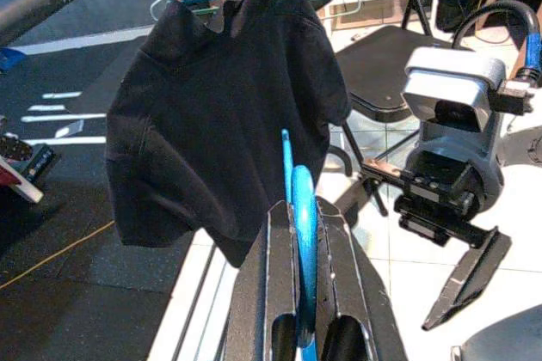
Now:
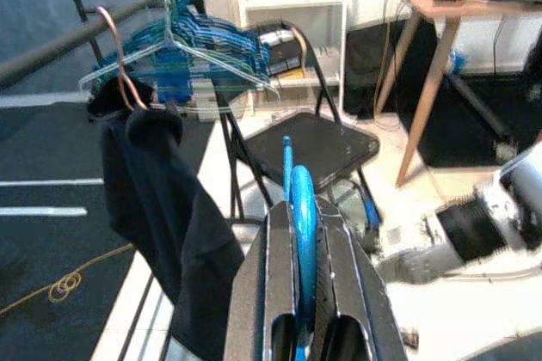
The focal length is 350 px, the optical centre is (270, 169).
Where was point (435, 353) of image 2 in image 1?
[528, 293]
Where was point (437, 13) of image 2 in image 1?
out of view
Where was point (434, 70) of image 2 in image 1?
out of view
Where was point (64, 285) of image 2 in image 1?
hidden
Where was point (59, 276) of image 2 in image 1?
hidden
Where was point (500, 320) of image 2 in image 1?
out of view
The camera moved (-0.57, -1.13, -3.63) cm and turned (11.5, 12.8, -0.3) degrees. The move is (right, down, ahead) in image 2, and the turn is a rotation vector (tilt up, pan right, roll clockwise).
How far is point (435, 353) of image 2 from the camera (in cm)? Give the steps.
Match in image 1: (528, 293)
Lens distortion: small
Corrected for the turn = (528, 293) rotated by (-11.5, -12.8, 0.3) degrees = (439, 358)
Parallax in y = 358 - 353 = 5 px, too small to triangulate
Estimated depth: about 92.7 cm
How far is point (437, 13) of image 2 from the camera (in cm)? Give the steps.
Match in image 1: out of view, so can't triangulate
Estimated depth: about 97.3 cm
